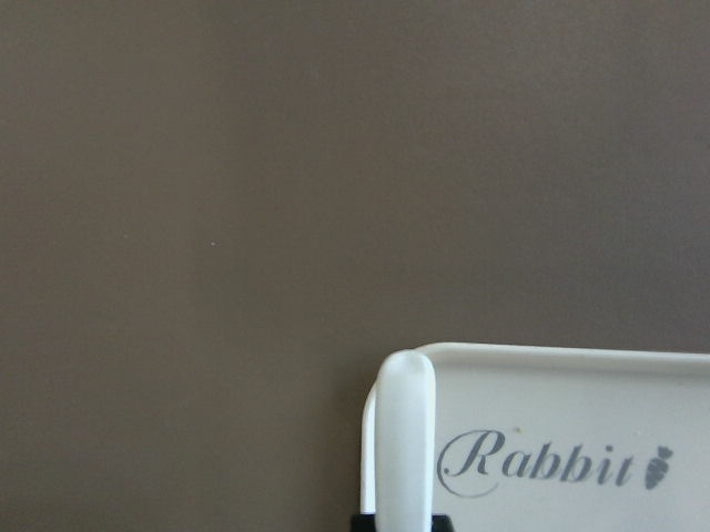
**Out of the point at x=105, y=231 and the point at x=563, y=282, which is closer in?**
the point at x=563, y=282

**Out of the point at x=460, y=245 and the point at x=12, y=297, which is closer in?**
the point at x=460, y=245

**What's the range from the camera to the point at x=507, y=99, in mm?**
212 millimetres

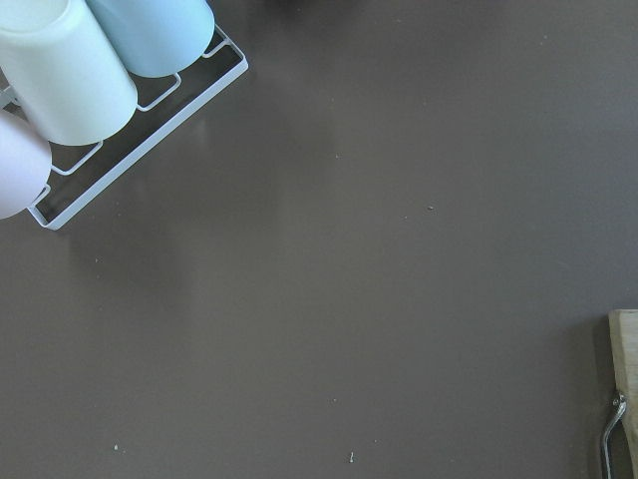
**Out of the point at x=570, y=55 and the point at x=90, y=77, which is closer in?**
the point at x=90, y=77

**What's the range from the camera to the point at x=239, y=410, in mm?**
358 millimetres

